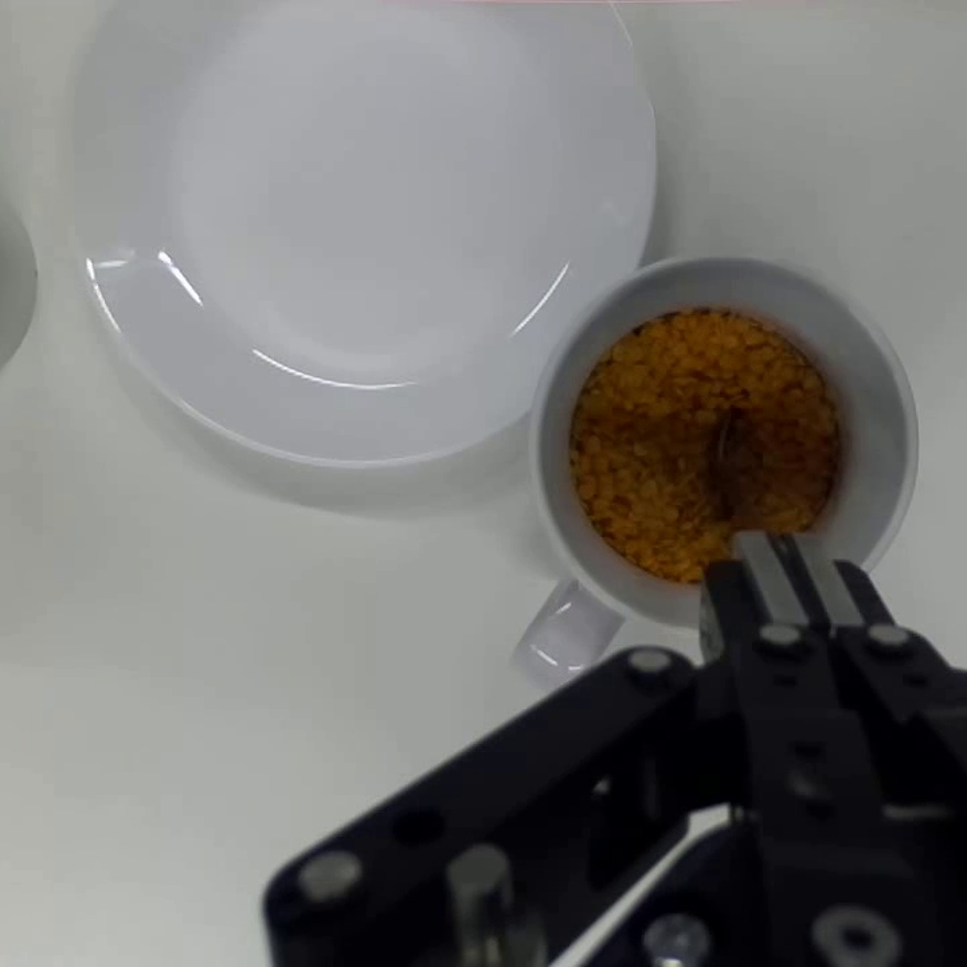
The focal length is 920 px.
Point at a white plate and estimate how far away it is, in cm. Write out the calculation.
Location: (364, 163)
Endpoints: (77, 233), (646, 233)
Apparent span = 646 - 77 = 569 px
True span ≈ 18.5 cm
Depth = focal length * true span / apparent span = 920 * 18.5 / 569 = 29.9 cm
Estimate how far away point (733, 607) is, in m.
0.139
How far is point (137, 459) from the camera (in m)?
0.313
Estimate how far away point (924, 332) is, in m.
0.301
